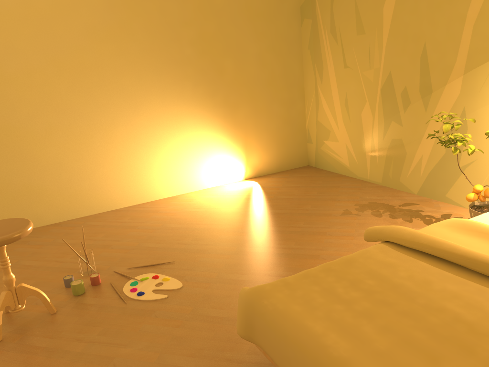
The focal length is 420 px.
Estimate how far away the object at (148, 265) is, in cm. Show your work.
Edge pixels: (127, 268), (174, 262)
True span ≈ 32.0 cm
Apparent span = √((174 - 127)² + (268 - 262)²) = 47 px
Depth = focal length × true span / apparent span = 420 × 32.0 / 47 = 286.0 cm
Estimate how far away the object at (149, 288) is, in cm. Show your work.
Edge pixels: (123, 286), (182, 286)
True span ≈ 35.7 cm
Apparent span = 182 - 123 = 59 px
Depth = focal length × true span / apparent span = 420 × 35.7 / 59 = 254.1 cm
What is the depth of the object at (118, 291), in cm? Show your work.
Edge pixels: (110, 282), (126, 303)
True span ≈ 15.5 cm
Apparent span = √((126 - 110)² + (303 - 282)²) = 26 px
Depth = focal length × true span / apparent span = 420 × 15.5 / 26 = 250.4 cm
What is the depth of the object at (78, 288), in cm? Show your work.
Edge pixels: (76, 279), (79, 295)
True span ≈ 9.8 cm
Apparent span = √((79 - 76)² + (295 - 279)²) = 16 px
Depth = focal length × true span / apparent span = 420 × 9.8 / 16 = 257.2 cm
